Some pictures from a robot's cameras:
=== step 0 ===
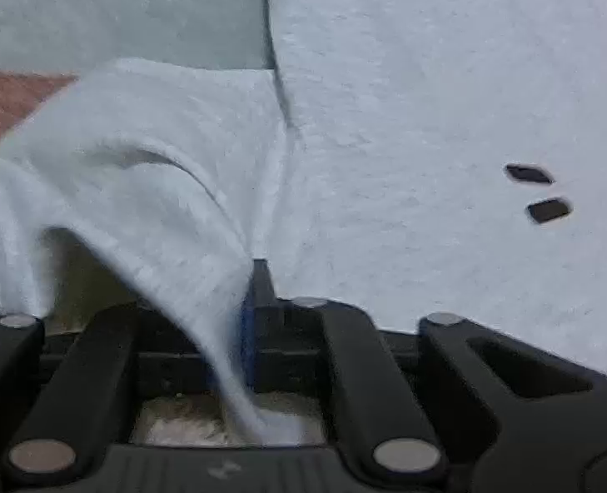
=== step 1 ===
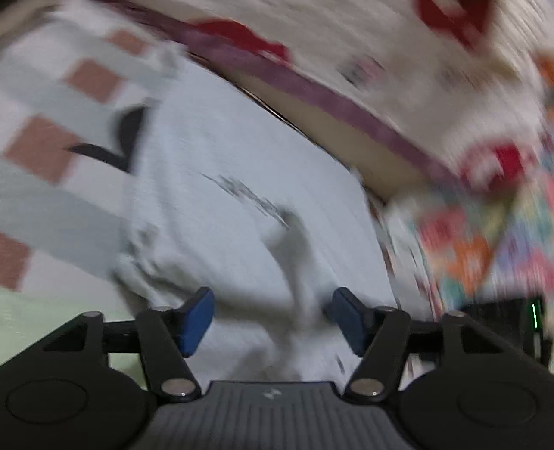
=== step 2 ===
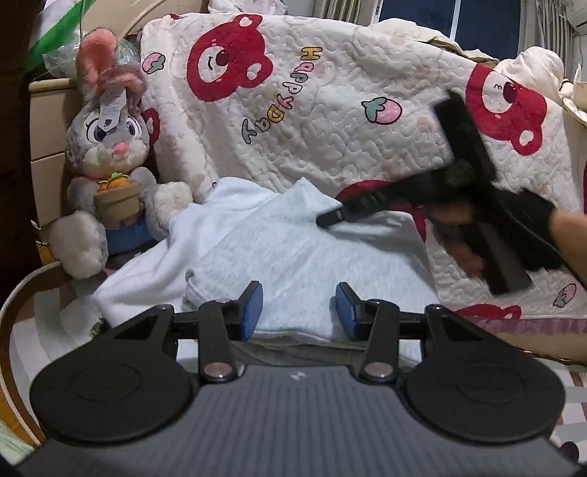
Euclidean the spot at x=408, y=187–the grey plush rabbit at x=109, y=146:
505 mm
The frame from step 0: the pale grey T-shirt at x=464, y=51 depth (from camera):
326 mm
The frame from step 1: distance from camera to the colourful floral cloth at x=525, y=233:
758 mm
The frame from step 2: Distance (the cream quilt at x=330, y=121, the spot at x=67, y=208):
613 mm
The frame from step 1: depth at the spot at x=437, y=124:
656 mm
